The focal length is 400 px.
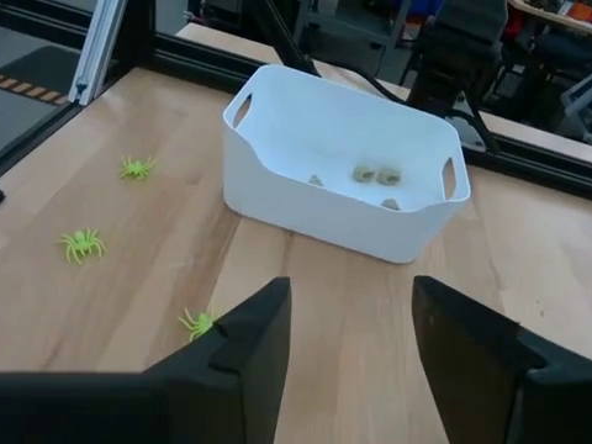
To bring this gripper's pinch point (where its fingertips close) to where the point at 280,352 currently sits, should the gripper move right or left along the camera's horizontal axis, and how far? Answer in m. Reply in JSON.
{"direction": "left", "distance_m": 0.018}

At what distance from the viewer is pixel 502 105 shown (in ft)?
8.126

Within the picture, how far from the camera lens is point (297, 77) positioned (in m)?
0.383

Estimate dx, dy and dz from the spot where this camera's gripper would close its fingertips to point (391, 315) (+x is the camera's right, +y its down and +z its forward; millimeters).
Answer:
(58, 52, 193)

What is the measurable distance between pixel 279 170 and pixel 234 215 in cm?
7.8

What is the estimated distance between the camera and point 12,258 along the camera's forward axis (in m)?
0.267

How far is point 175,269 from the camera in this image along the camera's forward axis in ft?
0.949

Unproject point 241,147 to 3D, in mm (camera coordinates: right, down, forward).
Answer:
(-40, -54, 296)

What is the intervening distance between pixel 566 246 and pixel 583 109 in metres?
1.970

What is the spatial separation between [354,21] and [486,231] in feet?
7.808

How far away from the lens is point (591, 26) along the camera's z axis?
2.150 metres

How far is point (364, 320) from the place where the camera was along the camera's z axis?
0.293 metres

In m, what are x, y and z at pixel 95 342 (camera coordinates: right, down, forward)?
(-0.117, 0.071, 0.239)

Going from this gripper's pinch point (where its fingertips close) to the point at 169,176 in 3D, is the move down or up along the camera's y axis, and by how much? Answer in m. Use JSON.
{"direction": "up", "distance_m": 0.058}

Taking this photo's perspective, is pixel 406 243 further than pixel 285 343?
Yes

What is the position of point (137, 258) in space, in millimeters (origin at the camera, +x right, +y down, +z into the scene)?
(-112, 26, 289)

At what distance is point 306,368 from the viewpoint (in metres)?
0.256

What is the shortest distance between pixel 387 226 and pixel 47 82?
2.150m

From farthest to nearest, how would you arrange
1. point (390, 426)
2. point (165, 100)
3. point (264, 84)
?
1. point (165, 100)
2. point (264, 84)
3. point (390, 426)

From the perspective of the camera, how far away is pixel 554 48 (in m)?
2.220

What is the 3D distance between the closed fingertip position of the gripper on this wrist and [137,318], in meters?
0.191

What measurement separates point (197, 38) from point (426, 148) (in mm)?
370

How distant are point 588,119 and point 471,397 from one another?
242.4 centimetres

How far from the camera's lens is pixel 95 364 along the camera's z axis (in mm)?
230

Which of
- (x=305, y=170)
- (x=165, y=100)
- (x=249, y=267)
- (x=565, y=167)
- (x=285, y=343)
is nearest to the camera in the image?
(x=285, y=343)

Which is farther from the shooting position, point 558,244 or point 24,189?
point 558,244

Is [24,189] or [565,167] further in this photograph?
[565,167]
